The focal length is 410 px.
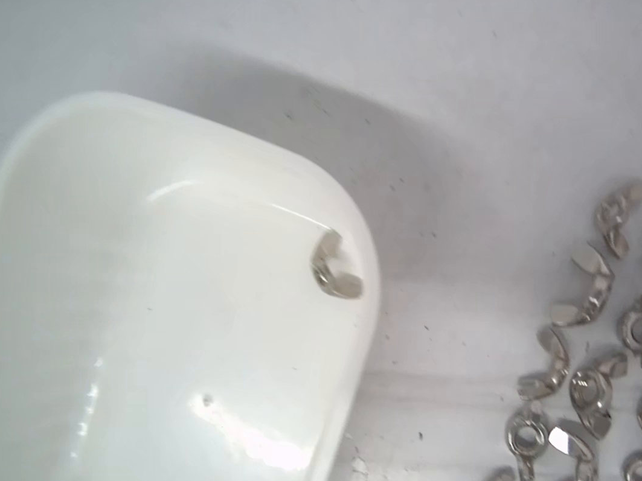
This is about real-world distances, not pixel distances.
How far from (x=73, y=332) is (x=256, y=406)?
0.104 m

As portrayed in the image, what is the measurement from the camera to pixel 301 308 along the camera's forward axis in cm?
21.2

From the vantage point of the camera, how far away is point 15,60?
0.911 ft

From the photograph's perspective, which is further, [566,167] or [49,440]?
[49,440]

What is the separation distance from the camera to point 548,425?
0.168 m

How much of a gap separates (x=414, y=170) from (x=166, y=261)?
0.453 feet

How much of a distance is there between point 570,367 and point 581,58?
137mm

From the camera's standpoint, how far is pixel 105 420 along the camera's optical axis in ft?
0.790

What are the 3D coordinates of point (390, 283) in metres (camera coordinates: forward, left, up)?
(0.199, -0.035, -0.021)

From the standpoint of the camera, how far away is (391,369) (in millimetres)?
195

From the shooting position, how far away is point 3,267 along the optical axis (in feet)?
0.691

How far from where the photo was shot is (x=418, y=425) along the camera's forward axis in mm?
188

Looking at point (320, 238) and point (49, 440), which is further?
point (49, 440)

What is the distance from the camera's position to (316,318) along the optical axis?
0.685 ft

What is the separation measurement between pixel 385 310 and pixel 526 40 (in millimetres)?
140

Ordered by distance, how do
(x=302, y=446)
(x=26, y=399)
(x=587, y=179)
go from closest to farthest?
(x=587, y=179), (x=302, y=446), (x=26, y=399)

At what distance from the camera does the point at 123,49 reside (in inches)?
10.12

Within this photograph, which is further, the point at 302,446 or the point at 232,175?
the point at 232,175

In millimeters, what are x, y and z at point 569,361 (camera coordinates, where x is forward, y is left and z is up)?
(166, -116, -52)

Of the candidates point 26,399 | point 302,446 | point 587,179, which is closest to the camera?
point 587,179

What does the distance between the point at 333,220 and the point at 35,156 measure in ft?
0.421

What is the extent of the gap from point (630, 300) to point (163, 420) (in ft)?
0.798

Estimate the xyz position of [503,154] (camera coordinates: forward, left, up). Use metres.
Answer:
(0.188, -0.089, 0.039)
